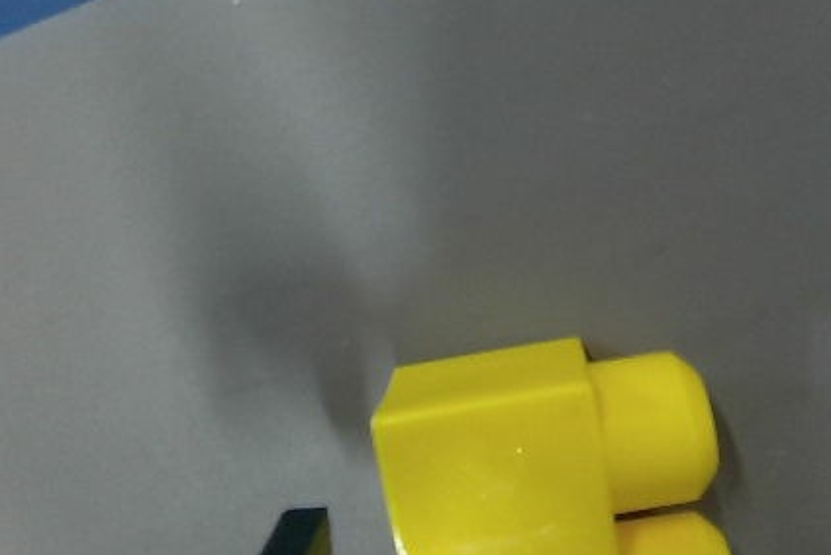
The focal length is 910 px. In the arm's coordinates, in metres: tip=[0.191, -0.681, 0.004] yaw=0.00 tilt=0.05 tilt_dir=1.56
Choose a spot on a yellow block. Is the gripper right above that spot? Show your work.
Yellow block: at (514, 452)
Where the gripper would land: (604, 525)
Gap right in the picture ≈ -0.015 m
Gap up in the picture ≈ 0.016 m
Picture right, in the arm's axes = (cos(yaw), sin(yaw)) = (cos(0.00), sin(0.00)) = (1.000, 0.000)
Picture up, in the arm's axes = (-sin(yaw), cos(yaw)) = (0.000, 1.000)
Move = gap right * picture right + gap up * picture up = -0.015 * (1.000, 0.000) + 0.016 * (0.000, 1.000) = (-0.015, 0.016) m
Goal = tip + move = (0.191, -0.681) + (-0.015, 0.016) = (0.176, -0.665) m
Distance to move = sqrt((-0.015)^2 + 0.016^2) = 0.022 m
Lined up (within 0.02 m)? 0.022 >= 0.02, so no
